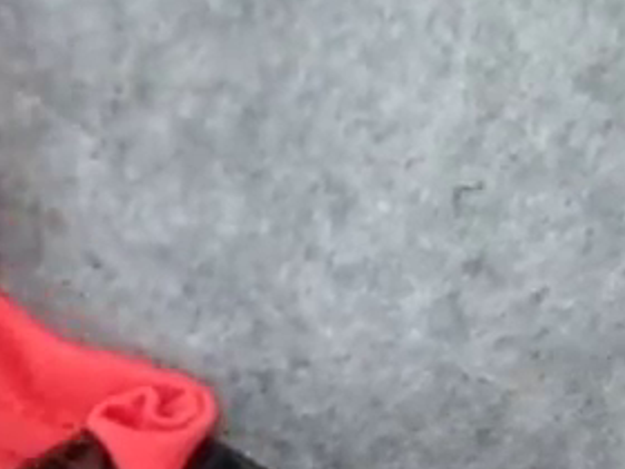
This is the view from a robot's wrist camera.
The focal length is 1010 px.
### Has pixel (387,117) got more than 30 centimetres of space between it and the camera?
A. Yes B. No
B

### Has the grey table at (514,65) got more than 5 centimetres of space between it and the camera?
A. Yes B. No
A

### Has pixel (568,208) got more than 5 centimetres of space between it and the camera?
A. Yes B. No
A

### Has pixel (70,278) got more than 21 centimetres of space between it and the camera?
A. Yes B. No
B

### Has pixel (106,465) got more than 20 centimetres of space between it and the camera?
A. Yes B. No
B

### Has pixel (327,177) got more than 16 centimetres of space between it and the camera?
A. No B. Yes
A

